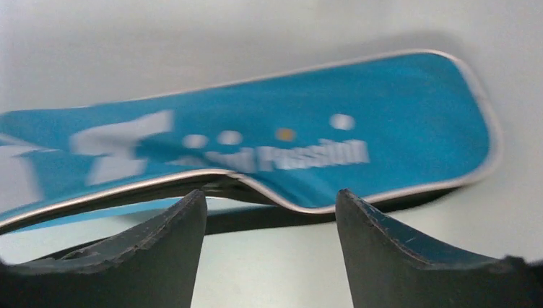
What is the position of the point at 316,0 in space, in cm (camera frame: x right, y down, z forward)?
(3.8, -12.8, 25.9)

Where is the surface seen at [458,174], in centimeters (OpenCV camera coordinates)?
(13.1, 1.5, 21.6)

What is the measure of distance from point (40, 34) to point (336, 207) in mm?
383

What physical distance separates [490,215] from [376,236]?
0.190 meters

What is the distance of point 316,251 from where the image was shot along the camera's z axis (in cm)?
26.2

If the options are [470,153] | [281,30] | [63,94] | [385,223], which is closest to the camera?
[385,223]

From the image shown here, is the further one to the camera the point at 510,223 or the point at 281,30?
the point at 281,30

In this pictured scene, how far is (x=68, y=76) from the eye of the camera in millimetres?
334

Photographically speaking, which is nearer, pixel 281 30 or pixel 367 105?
pixel 367 105

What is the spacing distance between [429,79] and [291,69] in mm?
108

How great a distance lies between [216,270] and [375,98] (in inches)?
8.13

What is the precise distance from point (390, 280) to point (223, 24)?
10.37 inches

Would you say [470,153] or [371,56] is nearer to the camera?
[470,153]

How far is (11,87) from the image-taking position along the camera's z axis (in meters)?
0.357

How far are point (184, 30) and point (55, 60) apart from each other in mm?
162

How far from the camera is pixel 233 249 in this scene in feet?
0.931

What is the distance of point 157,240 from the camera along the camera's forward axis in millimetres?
87

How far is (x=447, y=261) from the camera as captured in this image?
0.065 meters

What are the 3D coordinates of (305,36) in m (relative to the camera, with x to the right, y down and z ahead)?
(0.029, -0.098, 0.262)

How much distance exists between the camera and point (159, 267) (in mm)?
88

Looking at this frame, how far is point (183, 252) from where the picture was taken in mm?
110

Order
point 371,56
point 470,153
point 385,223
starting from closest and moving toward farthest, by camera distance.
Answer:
point 385,223, point 470,153, point 371,56

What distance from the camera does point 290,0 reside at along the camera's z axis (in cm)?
26.5
